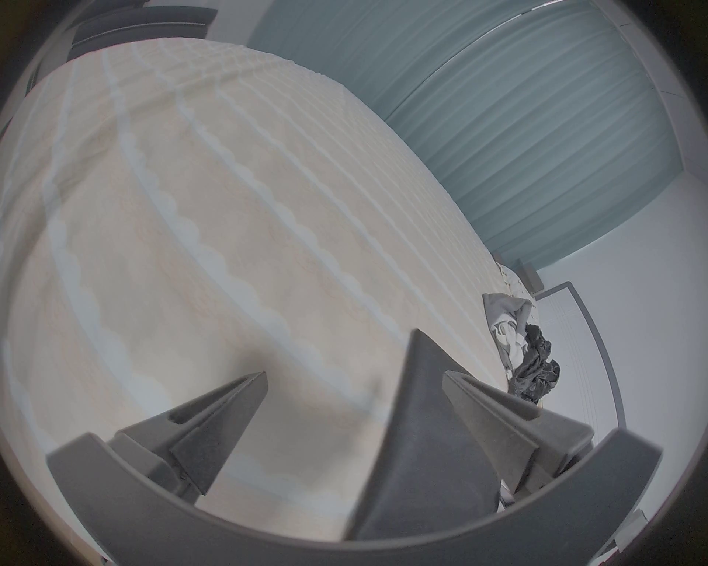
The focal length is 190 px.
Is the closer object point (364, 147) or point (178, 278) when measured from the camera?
point (178, 278)

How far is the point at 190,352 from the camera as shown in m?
0.076

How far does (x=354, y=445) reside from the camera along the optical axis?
105 millimetres

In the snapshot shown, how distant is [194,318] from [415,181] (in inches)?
24.09

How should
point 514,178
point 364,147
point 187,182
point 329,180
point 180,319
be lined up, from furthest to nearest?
point 514,178
point 364,147
point 329,180
point 187,182
point 180,319

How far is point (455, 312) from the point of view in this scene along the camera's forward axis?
11.56 inches

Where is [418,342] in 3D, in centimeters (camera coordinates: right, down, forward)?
(6.8, 6.1, 18.4)

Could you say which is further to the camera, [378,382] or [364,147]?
[364,147]

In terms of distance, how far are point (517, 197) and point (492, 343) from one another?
1303 mm

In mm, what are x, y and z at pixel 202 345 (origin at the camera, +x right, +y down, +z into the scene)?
(-79, 33, 82)

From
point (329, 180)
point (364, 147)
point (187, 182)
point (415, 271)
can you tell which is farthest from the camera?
point (364, 147)

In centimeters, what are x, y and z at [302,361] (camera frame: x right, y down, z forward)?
(-3.2, 5.1, 11.5)

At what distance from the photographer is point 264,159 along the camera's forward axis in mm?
167

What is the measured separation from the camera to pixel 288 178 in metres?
0.178

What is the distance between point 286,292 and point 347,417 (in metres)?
0.096

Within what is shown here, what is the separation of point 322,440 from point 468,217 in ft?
5.226

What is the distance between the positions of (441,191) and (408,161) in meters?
0.298

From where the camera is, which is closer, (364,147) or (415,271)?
(415,271)

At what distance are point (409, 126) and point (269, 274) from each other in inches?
57.91

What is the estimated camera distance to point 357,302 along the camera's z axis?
0.166 m

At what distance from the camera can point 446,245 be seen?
1.383 ft

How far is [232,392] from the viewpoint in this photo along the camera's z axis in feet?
0.204

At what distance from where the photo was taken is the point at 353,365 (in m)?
0.137
